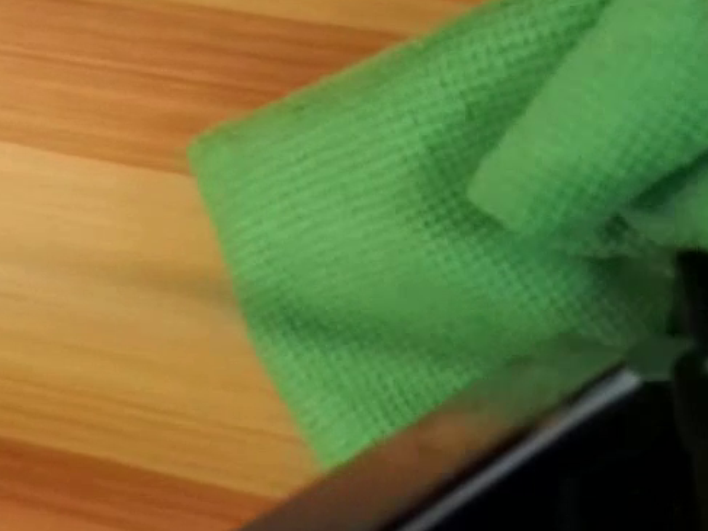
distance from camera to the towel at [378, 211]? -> 169 mm
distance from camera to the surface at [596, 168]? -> 146 mm
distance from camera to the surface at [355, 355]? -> 179 mm
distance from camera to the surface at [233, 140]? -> 182 mm
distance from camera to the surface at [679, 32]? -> 143 mm
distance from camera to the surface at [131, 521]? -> 232 mm
